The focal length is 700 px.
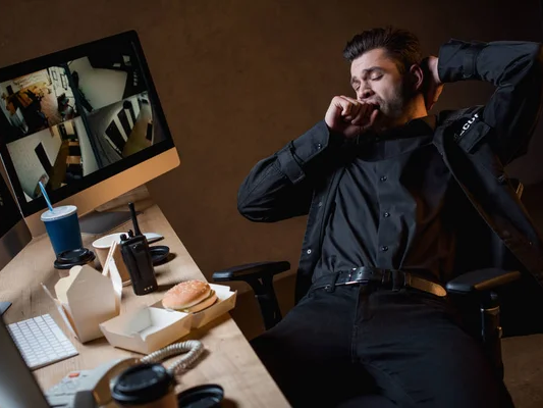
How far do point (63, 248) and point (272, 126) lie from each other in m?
1.71

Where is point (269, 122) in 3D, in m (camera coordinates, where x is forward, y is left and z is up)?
(3.61, 0.01, 0.42)

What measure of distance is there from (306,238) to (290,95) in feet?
5.10

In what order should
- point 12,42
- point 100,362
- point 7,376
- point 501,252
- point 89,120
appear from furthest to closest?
point 12,42
point 89,120
point 501,252
point 100,362
point 7,376

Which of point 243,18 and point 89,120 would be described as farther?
point 243,18

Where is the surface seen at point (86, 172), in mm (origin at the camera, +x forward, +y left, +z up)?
(2323, 615, 103)

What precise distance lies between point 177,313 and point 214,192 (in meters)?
2.05

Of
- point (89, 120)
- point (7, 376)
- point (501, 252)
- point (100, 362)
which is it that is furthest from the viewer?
point (89, 120)

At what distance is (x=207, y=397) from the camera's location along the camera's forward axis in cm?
128

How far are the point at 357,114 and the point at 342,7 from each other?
5.16ft

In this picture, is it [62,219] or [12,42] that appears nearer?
[62,219]

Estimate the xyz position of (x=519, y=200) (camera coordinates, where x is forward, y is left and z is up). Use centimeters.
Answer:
(201, -71, 1)

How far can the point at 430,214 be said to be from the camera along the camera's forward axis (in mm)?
2044

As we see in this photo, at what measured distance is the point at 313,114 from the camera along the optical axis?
3.69 metres

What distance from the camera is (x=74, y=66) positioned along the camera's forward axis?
7.58ft

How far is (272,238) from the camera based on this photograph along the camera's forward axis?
3746 mm

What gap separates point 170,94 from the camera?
338 centimetres

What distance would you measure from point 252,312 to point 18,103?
171 cm

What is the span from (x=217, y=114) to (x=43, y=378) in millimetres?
2191

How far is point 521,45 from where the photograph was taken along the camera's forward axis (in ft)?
6.97

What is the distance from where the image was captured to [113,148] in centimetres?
242

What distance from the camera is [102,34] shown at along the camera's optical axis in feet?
10.4

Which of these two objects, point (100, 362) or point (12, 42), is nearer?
point (100, 362)
